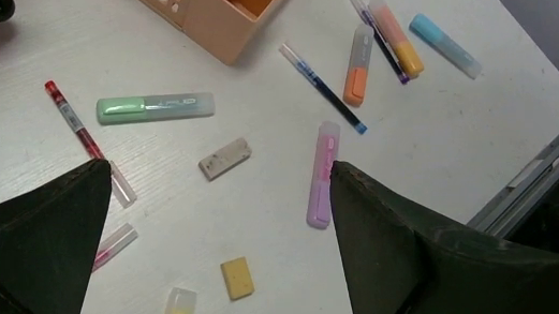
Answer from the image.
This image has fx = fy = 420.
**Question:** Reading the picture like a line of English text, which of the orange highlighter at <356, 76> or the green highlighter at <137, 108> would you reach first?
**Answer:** the green highlighter

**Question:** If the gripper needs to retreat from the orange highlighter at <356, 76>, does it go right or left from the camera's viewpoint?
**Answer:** left

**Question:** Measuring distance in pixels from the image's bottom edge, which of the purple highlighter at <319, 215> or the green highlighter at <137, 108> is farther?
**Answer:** the green highlighter

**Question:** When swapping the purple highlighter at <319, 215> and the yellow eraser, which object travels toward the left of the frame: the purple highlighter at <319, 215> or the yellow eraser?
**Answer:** the purple highlighter

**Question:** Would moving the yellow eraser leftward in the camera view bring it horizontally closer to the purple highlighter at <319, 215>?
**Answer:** no

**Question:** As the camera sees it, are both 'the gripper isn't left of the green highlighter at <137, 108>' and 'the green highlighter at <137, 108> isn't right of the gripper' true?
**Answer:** yes

